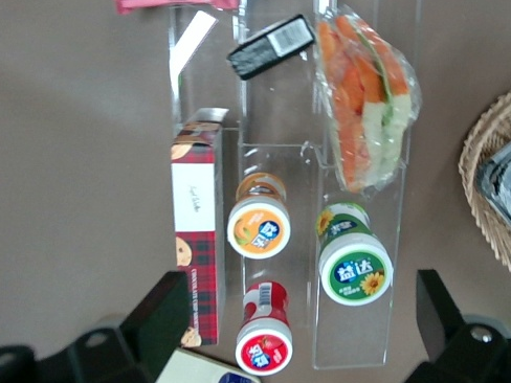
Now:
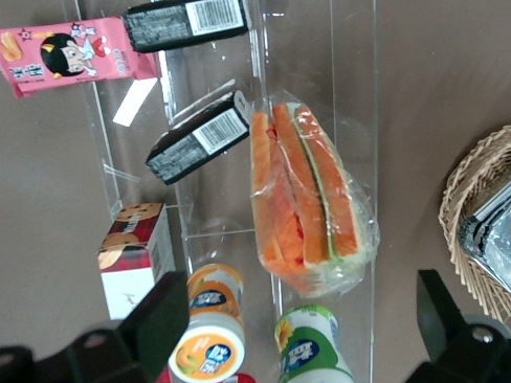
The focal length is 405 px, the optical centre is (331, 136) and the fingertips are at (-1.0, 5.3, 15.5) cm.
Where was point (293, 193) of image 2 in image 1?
[353, 64]
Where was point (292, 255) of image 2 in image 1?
[355, 101]
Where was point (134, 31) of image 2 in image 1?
out of view
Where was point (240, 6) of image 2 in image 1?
out of view
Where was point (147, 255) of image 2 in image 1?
[211, 152]
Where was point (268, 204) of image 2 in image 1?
[333, 74]
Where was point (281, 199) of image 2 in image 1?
[343, 71]
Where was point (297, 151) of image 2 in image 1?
[355, 40]
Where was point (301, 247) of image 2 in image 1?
[361, 95]
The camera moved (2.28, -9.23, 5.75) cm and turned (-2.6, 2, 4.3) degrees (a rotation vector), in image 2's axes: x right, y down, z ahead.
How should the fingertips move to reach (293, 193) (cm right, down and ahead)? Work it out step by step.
Same point in image 1: (353, 64)
Lens distortion: small
Corrected for the turn = (353, 64) rotated by (2.6, -2, -4.3) degrees = (333, 44)
Parallax in y = 44 - 193 = -149 px
Pixels from centre = 44 - 136 = -92 px
Depth = (focal length * move down - pixels from centre * move ahead) / parallax = (405 * (-9.23) - (-92) * 5.75) / (-149) = (-3738.15 - (-529)) / (-149) = -3209.15 / (-149) = 21.5 cm
Right of the camera = (x - centre x) * depth / focal length = (293 - 331) * 21.5 / 405 = -2.0 cm
Down from the camera = (y - centre y) * depth / focal length = (193 - 136) * 21.5 / 405 = 3.0 cm
From the fingertips = (right, down, depth) - fingertips = (-2.0, 3.0, 21.5) - (-1.0, 5.3, 15.5) = (-1.0, -2.3, 6.0) cm
Between the fingers? no
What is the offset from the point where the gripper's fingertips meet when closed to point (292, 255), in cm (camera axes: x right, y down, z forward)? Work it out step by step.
Same point in image 1: (355, 101)
Lens distortion: small
Corrected for the turn = (355, 101) rotated by (2.6, -2, -4.3) degrees = (338, 81)
Parallax in y = 81 - 255 = -174 px
Pixels from centre = 81 - 136 = -55 px
Depth = (focal length * move down - pixels from centre * move ahead) / parallax = (405 * (-9.23) - (-55) * 5.75) / (-174) = (-3738.15 - (-316.25)) / (-174) = -3421.9 / (-174) = 19.7 cm
Right of the camera = (x - centre x) * depth / focal length = (292 - 331) * 19.7 / 405 = -1.9 cm
Down from the camera = (y - centre y) * depth / focal length = (255 - 136) * 19.7 / 405 = 5.8 cm
From the fingertips = (right, down, depth) - fingertips = (-1.9, 5.8, 19.7) - (-1.0, 5.3, 15.5) = (-0.9, 0.5, 4.2) cm
Between the fingers? no
